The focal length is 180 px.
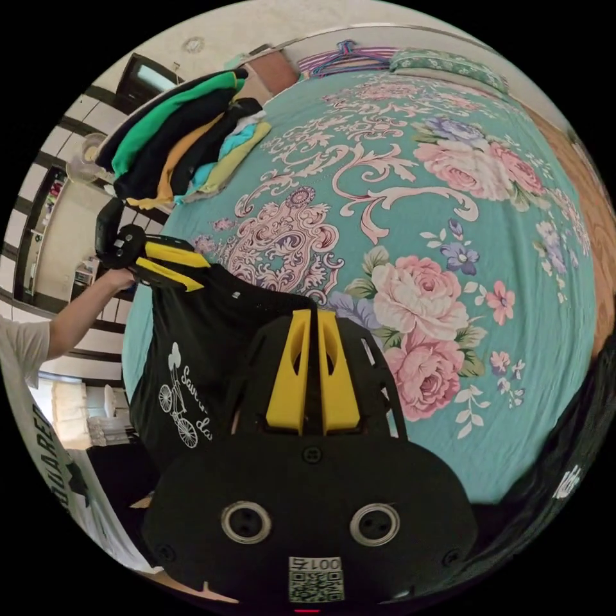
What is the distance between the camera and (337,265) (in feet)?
0.752

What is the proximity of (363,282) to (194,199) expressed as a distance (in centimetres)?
67.8

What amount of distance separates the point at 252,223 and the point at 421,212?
0.971ft

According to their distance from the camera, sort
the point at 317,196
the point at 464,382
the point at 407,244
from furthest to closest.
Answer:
1. the point at 317,196
2. the point at 407,244
3. the point at 464,382

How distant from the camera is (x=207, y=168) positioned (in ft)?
1.176

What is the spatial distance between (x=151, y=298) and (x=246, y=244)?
481mm

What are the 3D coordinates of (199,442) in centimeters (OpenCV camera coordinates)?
(-22.4, 25.9, 26.6)

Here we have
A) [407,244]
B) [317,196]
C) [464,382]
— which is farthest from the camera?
[317,196]

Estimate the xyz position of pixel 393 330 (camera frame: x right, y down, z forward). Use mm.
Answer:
(93, 19, 187)

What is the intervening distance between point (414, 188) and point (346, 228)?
12.6 centimetres

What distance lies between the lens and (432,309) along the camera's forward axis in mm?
174

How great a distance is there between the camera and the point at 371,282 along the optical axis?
0.207m

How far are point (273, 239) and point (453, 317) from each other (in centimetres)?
28.2

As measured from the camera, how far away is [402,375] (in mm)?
175

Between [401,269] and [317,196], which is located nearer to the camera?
[401,269]

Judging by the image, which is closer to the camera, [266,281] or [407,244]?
[407,244]

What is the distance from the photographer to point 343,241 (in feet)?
0.761

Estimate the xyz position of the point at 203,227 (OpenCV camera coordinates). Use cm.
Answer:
(-29.7, -23.7, 41.3)

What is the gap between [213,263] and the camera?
33.0 cm

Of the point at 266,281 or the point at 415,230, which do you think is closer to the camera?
the point at 415,230

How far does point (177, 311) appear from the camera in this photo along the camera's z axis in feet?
1.167

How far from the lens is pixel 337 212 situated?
9.66 inches

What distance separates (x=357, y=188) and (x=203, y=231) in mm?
399
